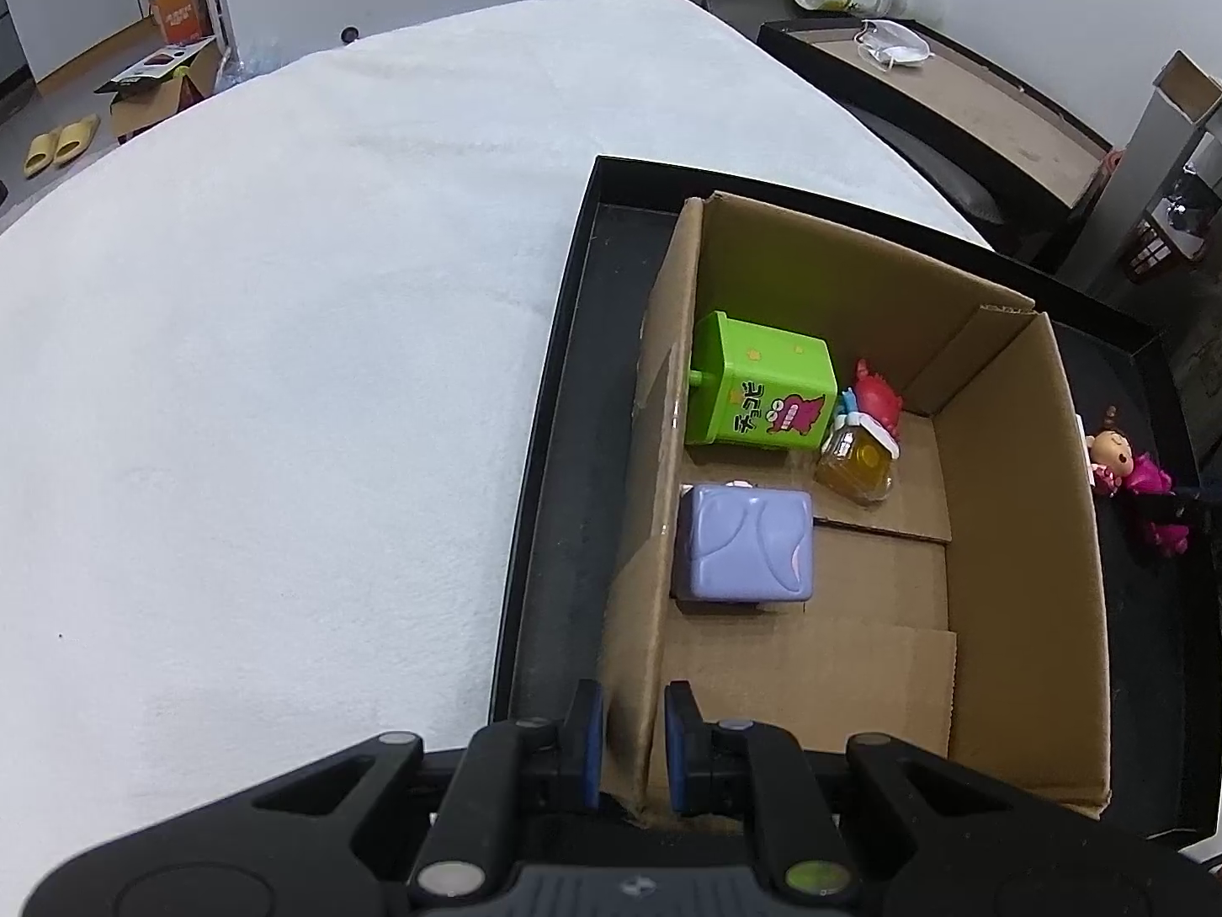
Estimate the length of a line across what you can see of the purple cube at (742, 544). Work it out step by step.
Real size ≈ 4.1 cm
Endpoints: (742, 483), (742, 606)
Size in the image = 606 - 483 = 123 px
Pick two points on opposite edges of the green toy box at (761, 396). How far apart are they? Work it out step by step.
Real size ≈ 4.9 cm
Endpoints: (758, 448), (767, 325)
Size in the image = sqrt((767 - 758)^2 + (448 - 325)^2) = 123 px
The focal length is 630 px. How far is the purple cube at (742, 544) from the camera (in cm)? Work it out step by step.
Distance from the camera = focal length * real size / size in the image = 630 * 4.1 / 123 = 21.0 cm
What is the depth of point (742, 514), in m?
0.208
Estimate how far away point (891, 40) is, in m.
0.534
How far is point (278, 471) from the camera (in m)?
0.244
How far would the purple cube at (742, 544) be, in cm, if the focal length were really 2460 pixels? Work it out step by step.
Distance from the camera = focal length * real size / size in the image = 2460 * 4.1 / 123 = 82.0 cm
